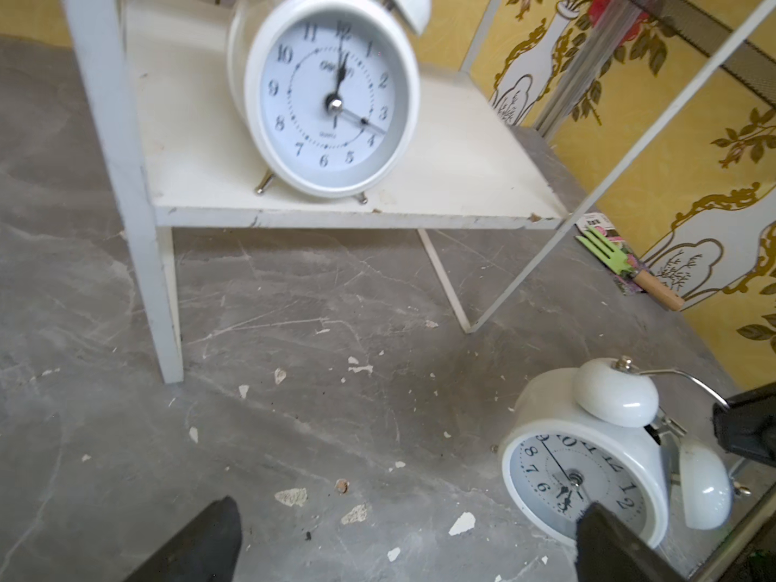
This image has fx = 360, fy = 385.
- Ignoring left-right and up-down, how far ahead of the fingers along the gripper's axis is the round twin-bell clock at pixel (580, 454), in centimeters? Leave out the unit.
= 7.2
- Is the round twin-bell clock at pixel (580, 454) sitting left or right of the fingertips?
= right
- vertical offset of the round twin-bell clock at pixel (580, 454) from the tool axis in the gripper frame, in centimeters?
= 5.3 down
